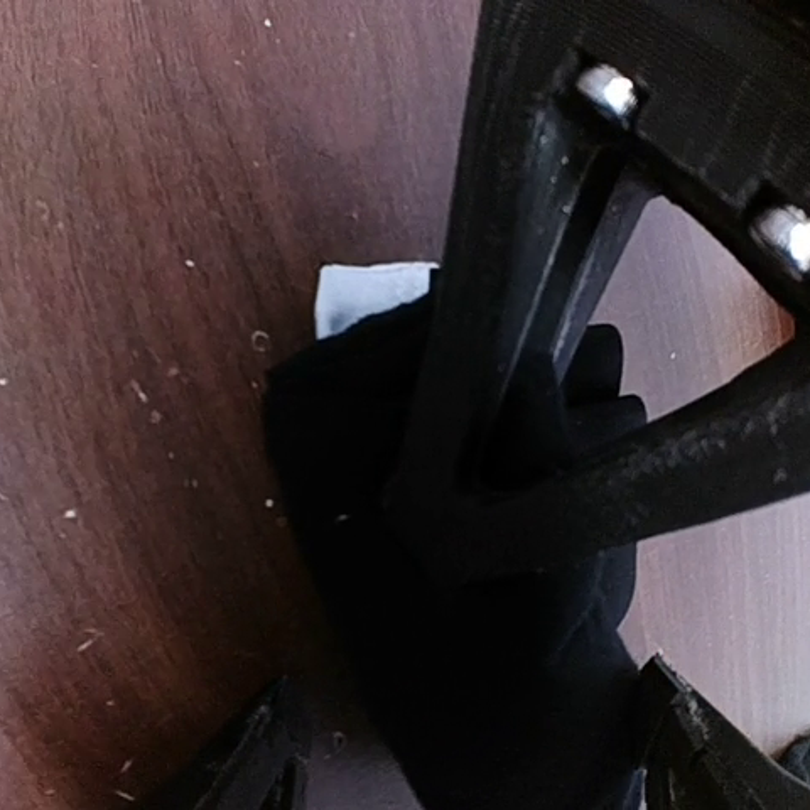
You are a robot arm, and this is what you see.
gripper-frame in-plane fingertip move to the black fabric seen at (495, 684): Right: 0.1 in, then up: 0.5 in
